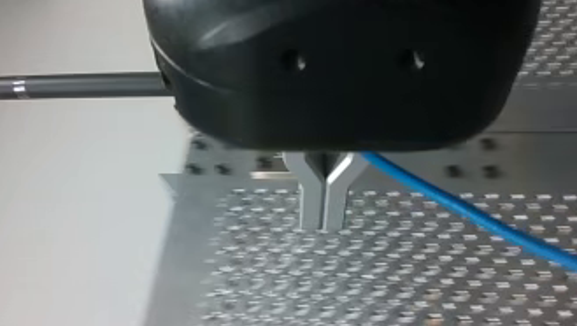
1. Of the point at [116, 106] and the point at [16, 46], which sits deeper in the scene?
A) the point at [16, 46] B) the point at [116, 106]
A
2. Estimate depth: the point at [490, 151].
A) 28.7 cm B) 17.5 cm C) 77.9 cm D) 47.3 cm
D
3. Assess if the point at [132, 269] is at a larger distance from the camera than the point at [493, 246].
A) No B) Yes
B
4. Guess how far the point at [376, 263] is from the lens.
A) 42.8 cm B) 21.1 cm
A
5. Find the distance between the point at [525, 232] and the camera.
A) 27.1 cm B) 17.4 cm C) 11.1 cm D) 42.4 cm
D
6. Report the point-to-point distance between the point at [493, 246] and the point at [490, 151].
A) 16.0 cm B) 27.6 cm C) 9.3 cm D) 5.4 cm
C
